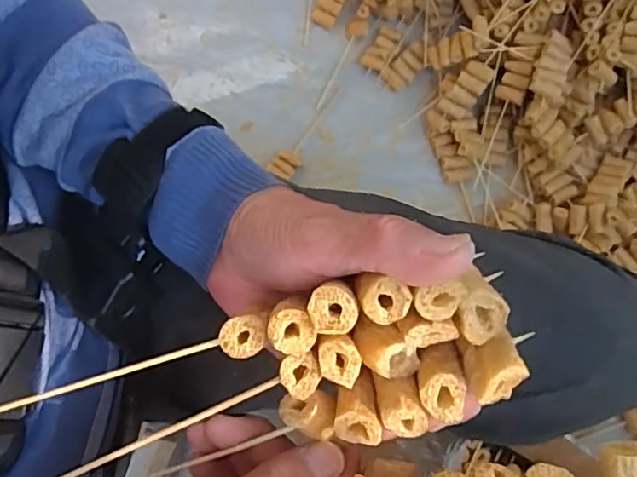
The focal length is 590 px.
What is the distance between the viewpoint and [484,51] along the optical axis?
813 millimetres

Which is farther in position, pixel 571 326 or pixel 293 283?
pixel 571 326

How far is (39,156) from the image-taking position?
0.32m

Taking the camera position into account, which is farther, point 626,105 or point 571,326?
point 626,105

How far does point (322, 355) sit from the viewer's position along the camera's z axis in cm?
22.4

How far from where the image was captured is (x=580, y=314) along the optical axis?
13.58 inches

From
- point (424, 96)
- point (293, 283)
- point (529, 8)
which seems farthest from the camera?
point (424, 96)

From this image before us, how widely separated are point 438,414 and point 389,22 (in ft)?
2.62

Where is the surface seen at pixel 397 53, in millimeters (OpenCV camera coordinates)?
(116, -272, 886)

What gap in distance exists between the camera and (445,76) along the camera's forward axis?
2.862 ft

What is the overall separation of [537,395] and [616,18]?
24.41 inches

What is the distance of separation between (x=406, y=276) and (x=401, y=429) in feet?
0.22

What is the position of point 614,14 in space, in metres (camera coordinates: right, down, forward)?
(0.379, -0.287, 0.784)

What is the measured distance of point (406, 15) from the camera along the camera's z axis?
2.988 feet

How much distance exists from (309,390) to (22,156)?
0.21 metres

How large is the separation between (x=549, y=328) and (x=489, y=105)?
57.2 centimetres

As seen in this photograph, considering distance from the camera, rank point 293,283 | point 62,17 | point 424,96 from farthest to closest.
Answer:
point 424,96 > point 62,17 > point 293,283

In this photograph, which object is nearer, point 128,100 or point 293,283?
point 293,283

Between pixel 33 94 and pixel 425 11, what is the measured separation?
0.73 m

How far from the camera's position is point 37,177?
0.34m

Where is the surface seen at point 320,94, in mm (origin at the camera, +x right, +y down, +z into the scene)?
(2, -211, 879)

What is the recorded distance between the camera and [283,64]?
2.908ft

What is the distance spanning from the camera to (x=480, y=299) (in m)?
0.22
